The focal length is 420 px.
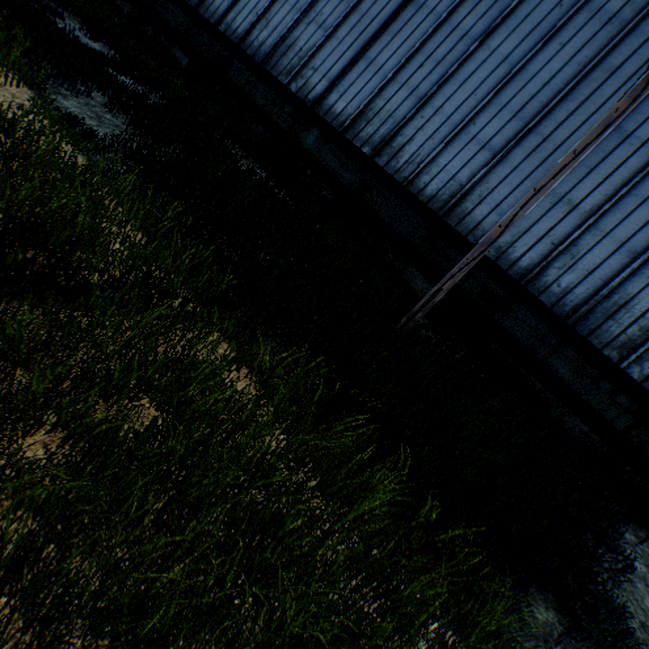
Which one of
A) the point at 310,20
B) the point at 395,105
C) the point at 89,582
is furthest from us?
the point at 310,20

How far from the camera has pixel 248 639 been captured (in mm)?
2393

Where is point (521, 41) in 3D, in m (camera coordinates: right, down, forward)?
(5.62, -8.17, 11.82)

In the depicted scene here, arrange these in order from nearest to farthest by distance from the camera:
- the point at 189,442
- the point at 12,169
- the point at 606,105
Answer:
the point at 189,442 < the point at 12,169 < the point at 606,105

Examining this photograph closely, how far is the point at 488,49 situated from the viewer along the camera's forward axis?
12081 millimetres

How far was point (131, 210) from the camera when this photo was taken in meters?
5.38

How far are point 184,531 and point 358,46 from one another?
15.1 metres

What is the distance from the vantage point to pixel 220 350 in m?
4.70

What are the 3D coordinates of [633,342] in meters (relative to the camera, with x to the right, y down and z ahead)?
(7.44, 0.38, 10.82)

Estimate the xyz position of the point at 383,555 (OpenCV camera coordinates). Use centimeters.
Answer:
(45, 180, 353)

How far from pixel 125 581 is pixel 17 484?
2.64ft

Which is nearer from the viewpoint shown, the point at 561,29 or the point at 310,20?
the point at 561,29

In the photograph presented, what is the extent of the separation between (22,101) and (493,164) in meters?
11.2

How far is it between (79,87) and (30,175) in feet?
16.7

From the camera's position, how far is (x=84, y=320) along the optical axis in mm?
3677

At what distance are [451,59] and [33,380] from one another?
46.4 feet

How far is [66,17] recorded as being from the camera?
10903 mm

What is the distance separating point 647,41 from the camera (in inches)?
431

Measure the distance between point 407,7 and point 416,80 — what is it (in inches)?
103

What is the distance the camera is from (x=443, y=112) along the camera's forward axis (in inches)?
487

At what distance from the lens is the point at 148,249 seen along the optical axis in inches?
186

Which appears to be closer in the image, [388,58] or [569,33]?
[569,33]

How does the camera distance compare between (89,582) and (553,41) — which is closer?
(89,582)
